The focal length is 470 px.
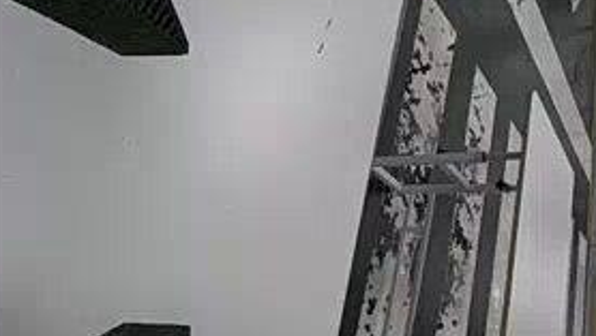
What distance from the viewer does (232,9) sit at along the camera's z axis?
45.9 cm

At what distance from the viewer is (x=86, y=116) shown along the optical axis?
14.04 inches

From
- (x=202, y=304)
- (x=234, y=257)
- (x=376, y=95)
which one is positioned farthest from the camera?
(x=376, y=95)

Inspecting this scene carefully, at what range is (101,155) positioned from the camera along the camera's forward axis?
362mm

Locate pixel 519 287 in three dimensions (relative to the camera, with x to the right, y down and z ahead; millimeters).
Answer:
(555, 301, 1092)

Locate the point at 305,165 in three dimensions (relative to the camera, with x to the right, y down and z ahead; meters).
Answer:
(0.010, -0.002, 0.524)

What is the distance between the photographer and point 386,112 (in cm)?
202.7

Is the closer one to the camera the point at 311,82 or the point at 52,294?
the point at 52,294

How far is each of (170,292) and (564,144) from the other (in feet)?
16.817

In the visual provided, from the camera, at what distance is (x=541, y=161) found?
4.189 feet

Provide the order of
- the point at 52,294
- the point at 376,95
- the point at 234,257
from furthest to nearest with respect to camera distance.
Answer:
the point at 376,95
the point at 234,257
the point at 52,294

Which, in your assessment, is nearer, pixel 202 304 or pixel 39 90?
pixel 39 90

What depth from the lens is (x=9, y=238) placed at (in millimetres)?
317

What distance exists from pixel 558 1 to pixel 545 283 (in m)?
4.351

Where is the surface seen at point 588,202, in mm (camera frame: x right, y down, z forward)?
(3717, 433, 5505)

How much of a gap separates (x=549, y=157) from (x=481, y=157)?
0.690 ft

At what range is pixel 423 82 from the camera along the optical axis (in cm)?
228.6

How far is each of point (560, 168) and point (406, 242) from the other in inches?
33.71

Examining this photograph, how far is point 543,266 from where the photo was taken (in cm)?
125.7

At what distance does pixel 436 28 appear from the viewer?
2.419 meters

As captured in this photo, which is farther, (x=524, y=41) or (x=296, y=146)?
(x=524, y=41)

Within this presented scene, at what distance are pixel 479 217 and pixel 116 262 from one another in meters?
2.802

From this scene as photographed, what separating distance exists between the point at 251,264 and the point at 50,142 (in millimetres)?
206
